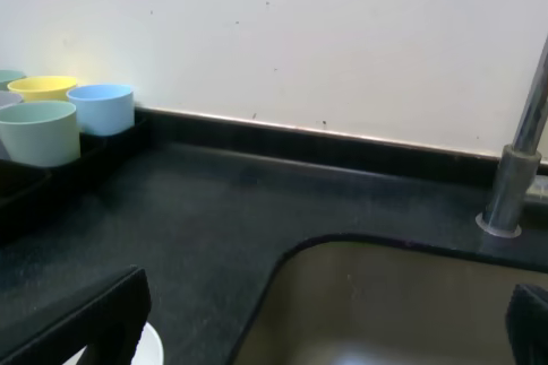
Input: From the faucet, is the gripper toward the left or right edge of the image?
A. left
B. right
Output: A
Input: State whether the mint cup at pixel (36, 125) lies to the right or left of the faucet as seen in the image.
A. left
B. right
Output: A
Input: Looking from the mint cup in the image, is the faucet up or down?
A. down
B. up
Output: A
